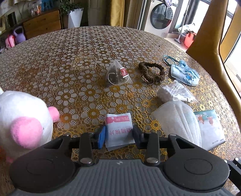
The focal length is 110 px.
the washing machine at pixel 162,18 camera depth = 1318 mm
farthest of the round table at pixel 93,49 and the tea bag at pixel 118,74 = The round table
the surface at 65,123 camera distance = 171 mm
farther from lens, the surface at 191,59 or the surface at 91,127 = The surface at 191,59
the tea bag at pixel 118,74 ↔ the washing machine at pixel 162,18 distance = 1782 mm
direct distance the surface at 91,127–the round table at pixel 93,49 = 232 mm
distance from the surface at 164,59 to the surface at 162,49 = 75 mm
